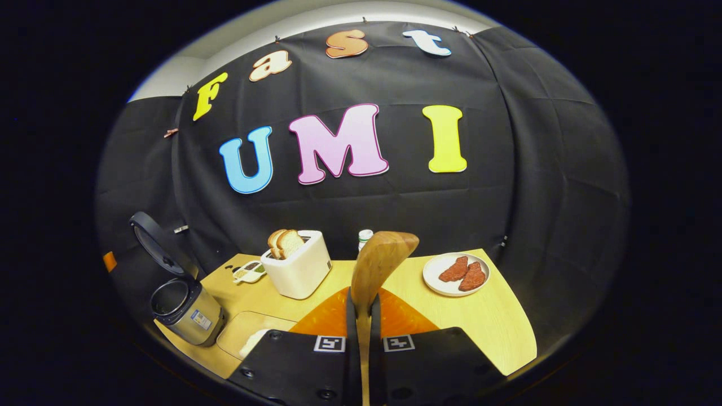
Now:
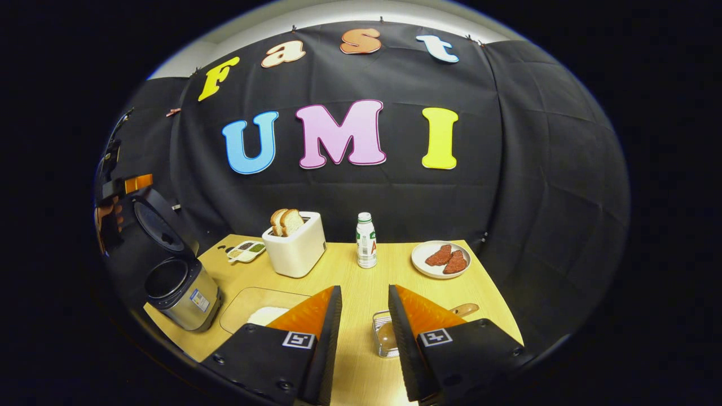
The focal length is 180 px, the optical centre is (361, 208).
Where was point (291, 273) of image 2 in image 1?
[293, 294]
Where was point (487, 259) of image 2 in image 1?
[507, 267]
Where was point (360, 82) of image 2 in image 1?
[352, 86]
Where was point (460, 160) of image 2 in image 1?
[470, 161]
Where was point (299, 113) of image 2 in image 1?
[292, 125]
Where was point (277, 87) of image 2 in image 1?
[268, 101]
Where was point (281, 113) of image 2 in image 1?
[274, 127]
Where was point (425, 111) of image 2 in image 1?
[426, 111]
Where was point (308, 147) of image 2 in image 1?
[305, 161]
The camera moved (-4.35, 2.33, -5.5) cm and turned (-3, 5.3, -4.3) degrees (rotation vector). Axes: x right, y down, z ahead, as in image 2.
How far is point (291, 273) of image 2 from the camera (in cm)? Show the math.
In image 1: (293, 294)
Lens distortion: too large to triangulate
Estimated depth ≈ 49.3 cm
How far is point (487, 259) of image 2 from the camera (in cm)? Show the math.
In image 1: (507, 267)
Lens distortion: too large to triangulate
Estimated depth ≈ 76.0 cm
